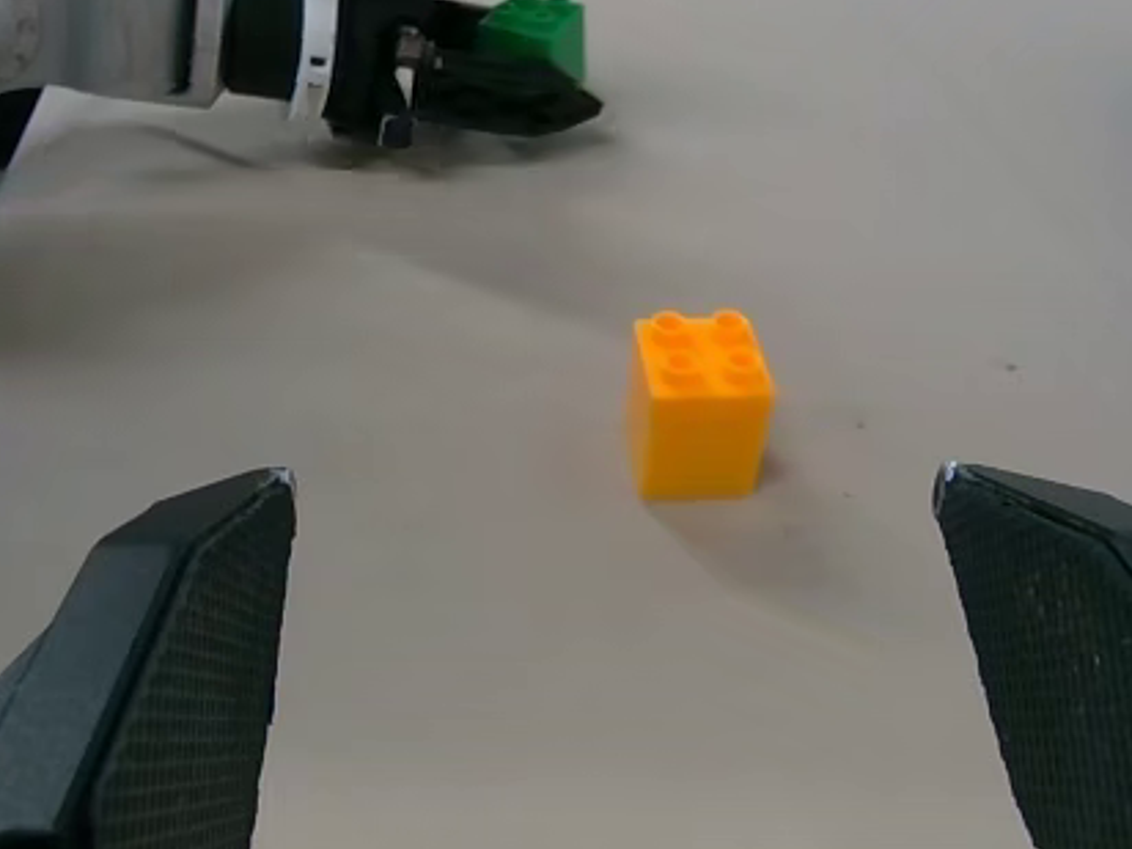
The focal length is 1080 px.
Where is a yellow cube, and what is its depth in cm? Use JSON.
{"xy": [702, 377], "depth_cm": 24.1}
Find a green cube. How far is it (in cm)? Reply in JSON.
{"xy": [537, 26], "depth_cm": 38.0}
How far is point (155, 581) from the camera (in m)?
0.070
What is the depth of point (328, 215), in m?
0.371
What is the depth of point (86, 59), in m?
0.332
